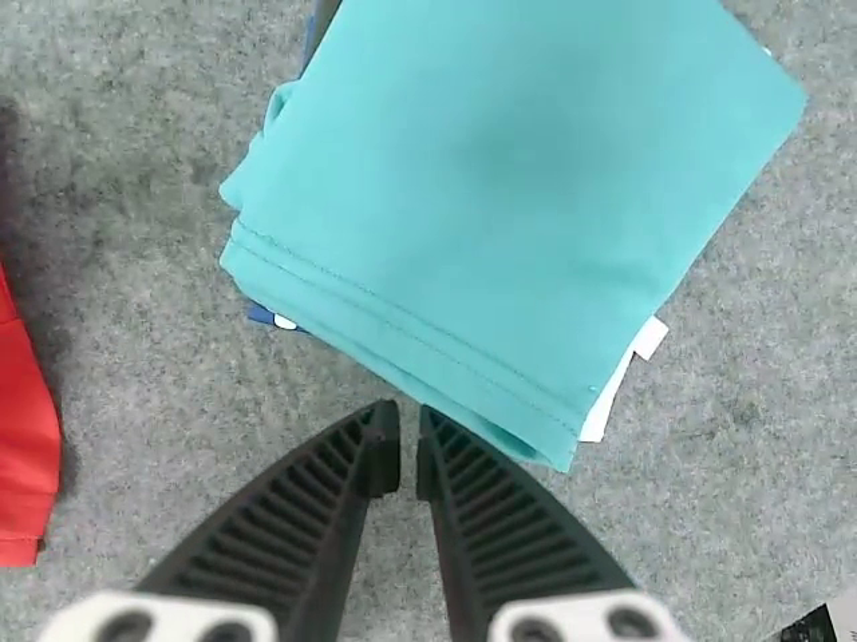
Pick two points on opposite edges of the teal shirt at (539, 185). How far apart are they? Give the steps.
Real span: about 14.0 cm
Edge pixels: (322, 42), (680, 279)
Span in pixels = sqrt((680 - 322)^2 + (279 - 42)^2) = 429 px
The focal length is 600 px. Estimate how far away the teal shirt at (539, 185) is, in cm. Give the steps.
Depth = focal length * real span / span in pixels = 600 * 14.0 / 429 = 19.6 cm
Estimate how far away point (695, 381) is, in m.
0.290
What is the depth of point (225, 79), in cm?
25.7
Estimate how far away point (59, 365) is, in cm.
26.2
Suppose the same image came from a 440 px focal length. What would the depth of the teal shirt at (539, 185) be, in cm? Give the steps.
Depth = focal length * real span / span in pixels = 440 * 14.0 / 429 = 14.4 cm
